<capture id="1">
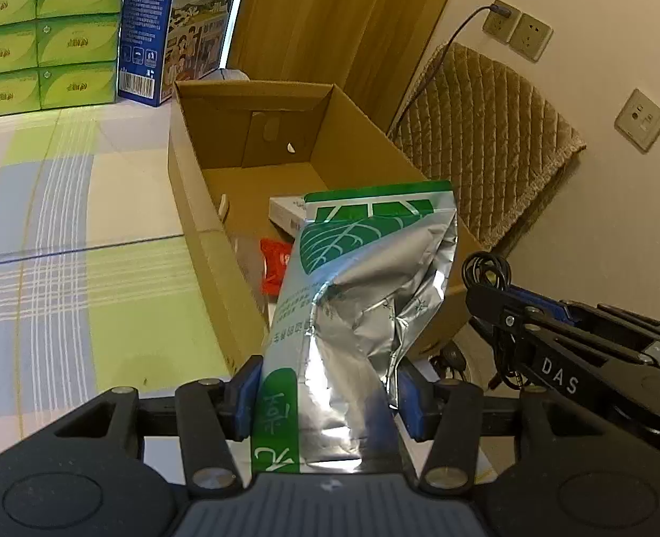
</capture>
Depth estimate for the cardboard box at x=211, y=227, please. 28.1 centimeters
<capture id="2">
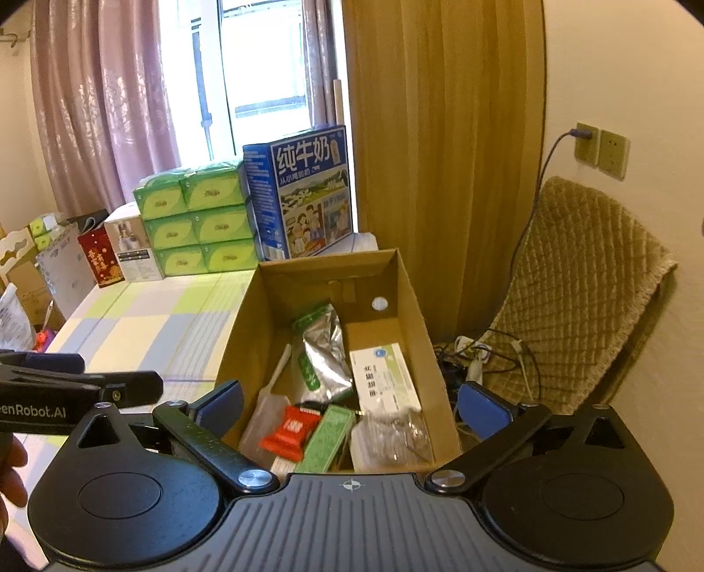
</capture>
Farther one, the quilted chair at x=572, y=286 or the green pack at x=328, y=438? the quilted chair
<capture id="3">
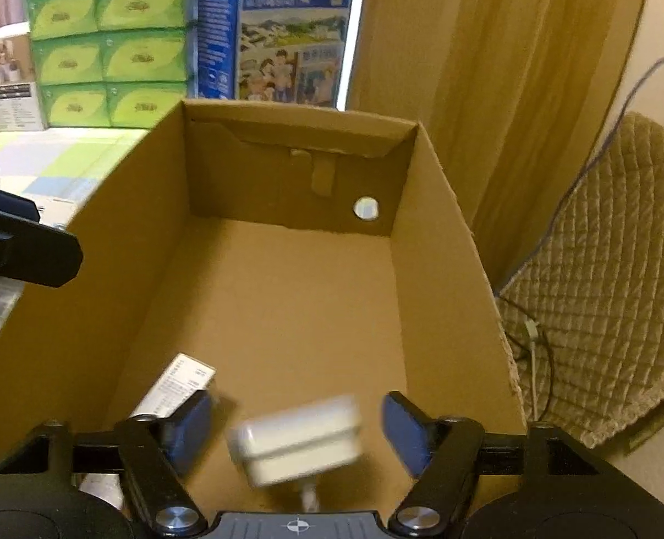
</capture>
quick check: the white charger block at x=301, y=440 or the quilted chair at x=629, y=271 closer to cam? the white charger block
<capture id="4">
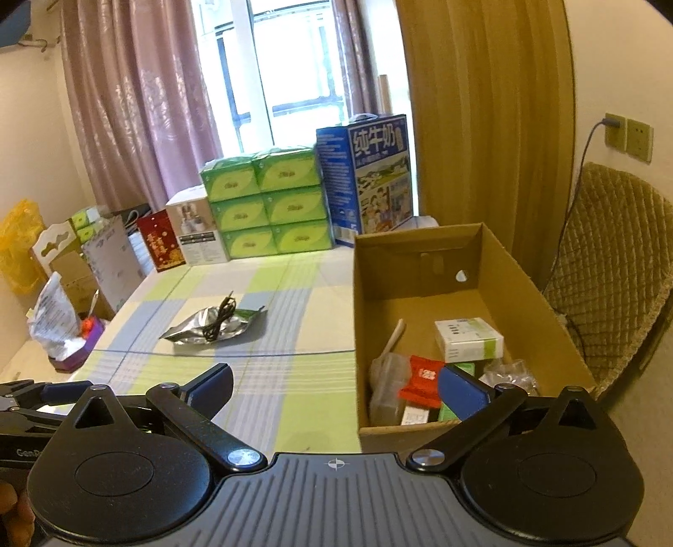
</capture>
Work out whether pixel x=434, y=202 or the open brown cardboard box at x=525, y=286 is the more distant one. pixel x=434, y=202
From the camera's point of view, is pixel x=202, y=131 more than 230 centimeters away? no
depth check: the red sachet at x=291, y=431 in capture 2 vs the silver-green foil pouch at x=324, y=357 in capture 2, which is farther the silver-green foil pouch
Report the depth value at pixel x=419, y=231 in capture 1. 15.3 centimeters
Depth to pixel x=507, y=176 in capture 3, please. 75.4 centimeters
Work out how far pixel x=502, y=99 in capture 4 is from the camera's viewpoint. 61.0 centimeters
